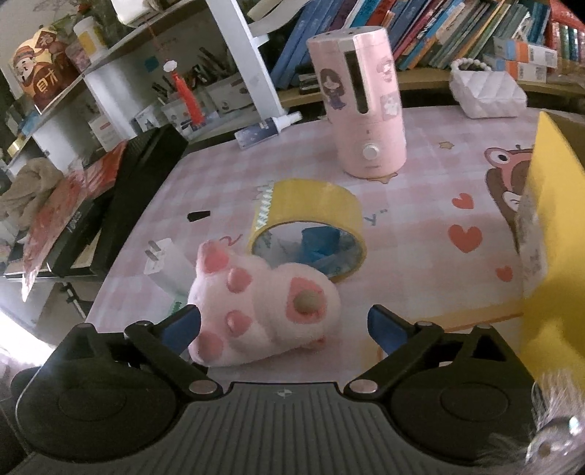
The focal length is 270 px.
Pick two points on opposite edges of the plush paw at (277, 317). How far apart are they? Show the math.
True span ≈ 10.4 cm
Opposite edges: (187, 297), (334, 330)
Span in the image = √((334 - 187)² + (330 - 297)²) = 151 px
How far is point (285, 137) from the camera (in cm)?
42.8
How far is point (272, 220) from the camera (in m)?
0.184
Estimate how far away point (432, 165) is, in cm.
27.9
